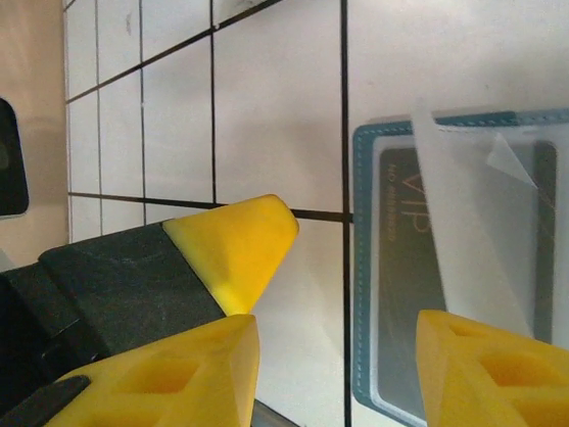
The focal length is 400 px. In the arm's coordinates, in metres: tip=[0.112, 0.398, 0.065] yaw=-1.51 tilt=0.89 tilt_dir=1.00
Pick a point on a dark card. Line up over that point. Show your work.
Dark card: at (404, 243)
Where the gripper would land: (445, 294)
Gap right in the image ≈ -0.016 m
Gap up in the image ≈ 0.015 m
Image right, in the arm's axes = (cos(yaw), sin(yaw)) = (cos(-1.51), sin(-1.51)) = (0.061, -0.998)
Image up, in the arm's axes = (-sin(yaw), cos(yaw)) = (0.998, 0.061)
Move = gap right * image right + gap up * image up = -0.016 * (0.061, -0.998) + 0.015 * (0.998, 0.061) = (0.014, 0.017) m
Target = tip + move = (0.112, 0.398) + (0.014, 0.017) = (0.126, 0.415) m
Distance to move = sqrt(0.014^2 + 0.017^2) = 0.022 m
Lined up to begin with (within 0.02 m)? 0.022 >= 0.02, so no
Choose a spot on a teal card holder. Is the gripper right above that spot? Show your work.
Teal card holder: at (364, 274)
Where the gripper would land: (445, 294)
Gap right in the image ≈ -0.035 m
Gap up in the image ≈ 0.001 m
Image right, in the arm's axes = (cos(yaw), sin(yaw)) = (cos(-1.51), sin(-1.51)) = (0.061, -0.998)
Image up, in the arm's axes = (-sin(yaw), cos(yaw)) = (0.998, 0.061)
Move = gap right * image right + gap up * image up = -0.035 * (0.061, -0.998) + 0.001 * (0.998, 0.061) = (-0.001, 0.035) m
Target = tip + move = (0.112, 0.398) + (-0.001, 0.035) = (0.111, 0.433) m
Distance to move = sqrt((-0.001)^2 + 0.035^2) = 0.035 m
Lined up (within 0.02 m)? 0.035 >= 0.02, so no
